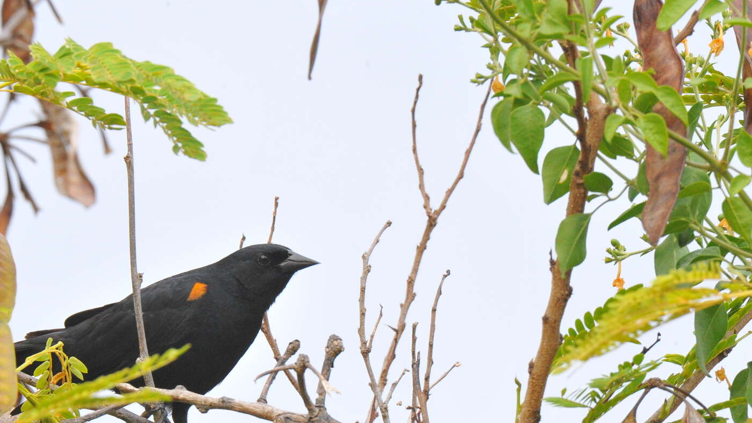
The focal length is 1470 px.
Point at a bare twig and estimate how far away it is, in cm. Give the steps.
Location: (134, 248)
Edge pixels: (127, 96), (144, 382)
Span in pixels = sqrt((144 - 127)**2 + (382 - 96)**2) = 287 px
Real span ~ 15.9 cm
Depth = focal length * real span / span in pixels = 1470 * 15.9 / 287 = 81.4 cm
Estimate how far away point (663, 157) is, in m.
0.630
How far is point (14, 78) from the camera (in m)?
0.672
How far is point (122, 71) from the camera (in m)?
0.664
